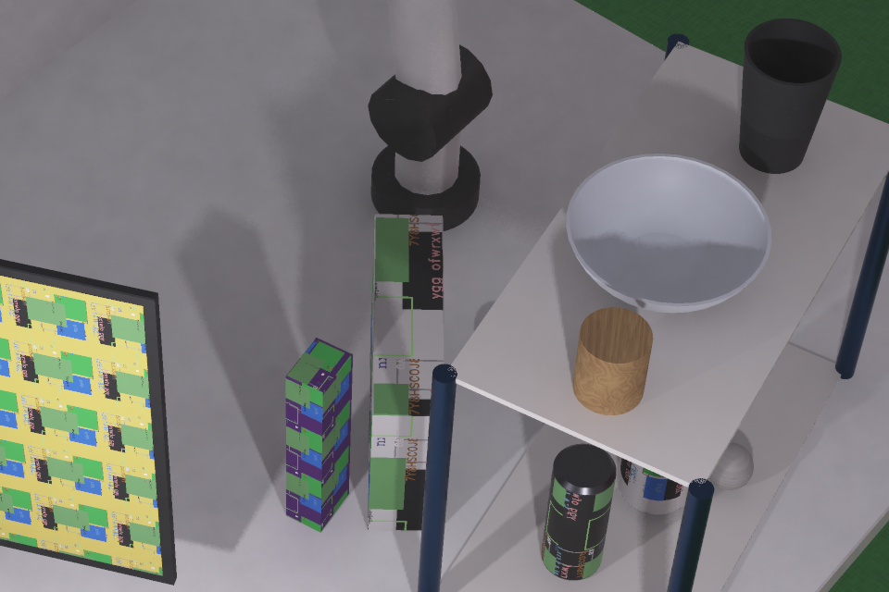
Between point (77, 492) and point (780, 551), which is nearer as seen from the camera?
point (77, 492)

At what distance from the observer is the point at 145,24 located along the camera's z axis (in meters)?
2.530

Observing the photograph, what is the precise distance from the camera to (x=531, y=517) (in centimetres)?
213.4

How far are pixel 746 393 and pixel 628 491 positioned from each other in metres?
0.323

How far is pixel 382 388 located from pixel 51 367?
0.333m

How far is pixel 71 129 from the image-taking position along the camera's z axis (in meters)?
2.425

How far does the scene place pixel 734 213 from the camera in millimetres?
1917

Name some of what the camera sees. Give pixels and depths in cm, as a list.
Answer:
- cup [784, 91]: 189.9 cm
- ball [733, 468]: 213.3 cm

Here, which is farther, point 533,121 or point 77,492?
point 533,121

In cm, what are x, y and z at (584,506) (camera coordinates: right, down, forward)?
(11.6, 17.5, 200.5)

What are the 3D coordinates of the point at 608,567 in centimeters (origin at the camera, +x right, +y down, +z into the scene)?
(14.3, 23.7, 210.4)

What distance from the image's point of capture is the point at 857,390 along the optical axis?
225.3 cm

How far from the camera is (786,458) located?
2191 mm

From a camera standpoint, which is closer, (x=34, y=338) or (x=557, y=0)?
(x=34, y=338)

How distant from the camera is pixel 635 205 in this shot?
1.935 meters

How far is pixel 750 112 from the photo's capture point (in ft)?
6.377

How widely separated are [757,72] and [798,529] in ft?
1.508

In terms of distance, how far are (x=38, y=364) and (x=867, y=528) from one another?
78.4 cm
